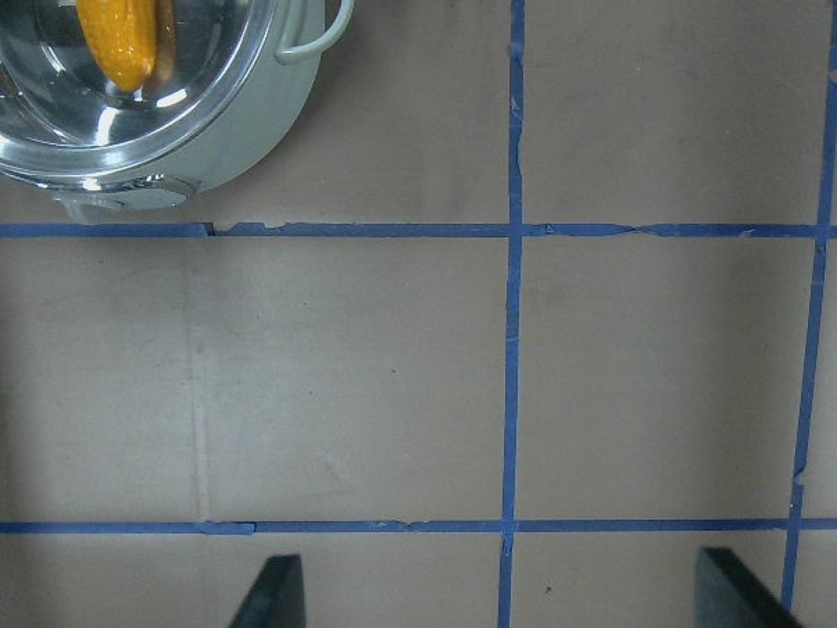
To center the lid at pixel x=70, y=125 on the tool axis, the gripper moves 246 millimeters left and 164 millimeters up.
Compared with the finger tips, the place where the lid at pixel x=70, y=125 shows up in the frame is higher.
